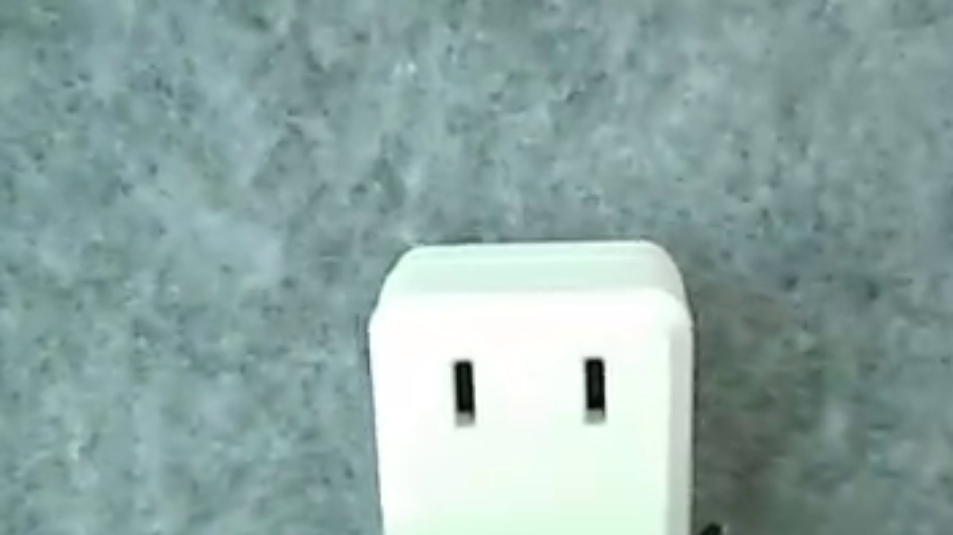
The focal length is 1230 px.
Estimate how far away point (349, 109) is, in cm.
14.4
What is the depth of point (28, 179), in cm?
14.9
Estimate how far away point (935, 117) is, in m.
0.14
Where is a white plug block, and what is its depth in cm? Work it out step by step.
Location: (530, 360)
Endpoints: (382, 503), (689, 503)
Span in pixels = 689 - 382 = 307 px
Actual span ≈ 3.1 cm
Distance = focal length * actual span / span in pixels = 1230 * 3.1 / 307 = 12.4 cm
